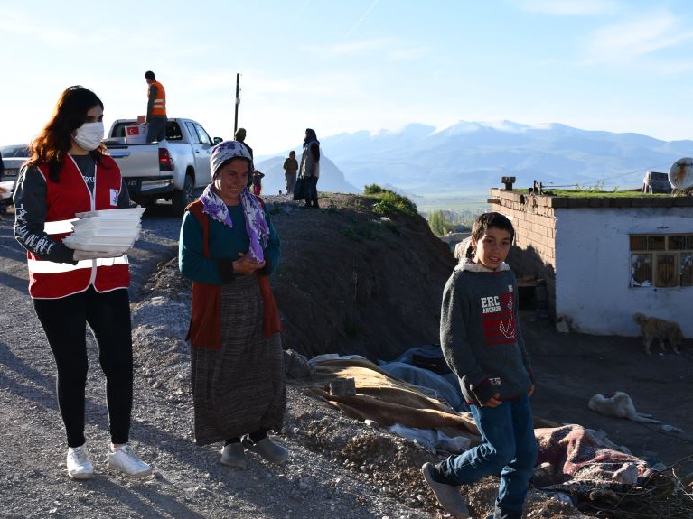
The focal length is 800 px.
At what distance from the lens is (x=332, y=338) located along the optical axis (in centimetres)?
1185

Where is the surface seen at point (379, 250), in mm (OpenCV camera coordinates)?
(658, -183, 16194)

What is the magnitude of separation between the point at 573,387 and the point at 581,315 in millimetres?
4310

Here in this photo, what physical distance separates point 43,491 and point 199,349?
1069 millimetres

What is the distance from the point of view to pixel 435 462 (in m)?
5.24

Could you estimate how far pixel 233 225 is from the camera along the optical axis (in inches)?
173

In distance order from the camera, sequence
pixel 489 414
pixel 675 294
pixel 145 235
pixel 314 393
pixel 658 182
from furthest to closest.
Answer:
pixel 658 182 → pixel 675 294 → pixel 145 235 → pixel 314 393 → pixel 489 414

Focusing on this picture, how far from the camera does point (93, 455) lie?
4.63 metres

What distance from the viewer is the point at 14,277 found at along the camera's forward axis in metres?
10.2

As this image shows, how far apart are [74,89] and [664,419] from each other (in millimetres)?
11469

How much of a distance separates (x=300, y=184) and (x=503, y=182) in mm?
9353

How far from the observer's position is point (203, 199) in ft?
14.3

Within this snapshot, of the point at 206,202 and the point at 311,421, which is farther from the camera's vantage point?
the point at 311,421

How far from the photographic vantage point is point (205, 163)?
16622 millimetres

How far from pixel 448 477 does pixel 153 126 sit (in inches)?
453

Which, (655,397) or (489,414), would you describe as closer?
(489,414)

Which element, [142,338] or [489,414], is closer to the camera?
[489,414]

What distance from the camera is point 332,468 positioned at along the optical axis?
4.94 m

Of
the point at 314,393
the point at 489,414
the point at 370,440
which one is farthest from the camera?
the point at 314,393

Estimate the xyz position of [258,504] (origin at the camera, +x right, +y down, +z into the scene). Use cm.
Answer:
(-47, 130, 423)

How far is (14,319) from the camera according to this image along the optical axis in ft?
26.2

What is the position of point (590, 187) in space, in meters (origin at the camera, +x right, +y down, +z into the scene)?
(8.18, -2.42, 26.89)

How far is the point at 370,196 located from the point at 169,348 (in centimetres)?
1645
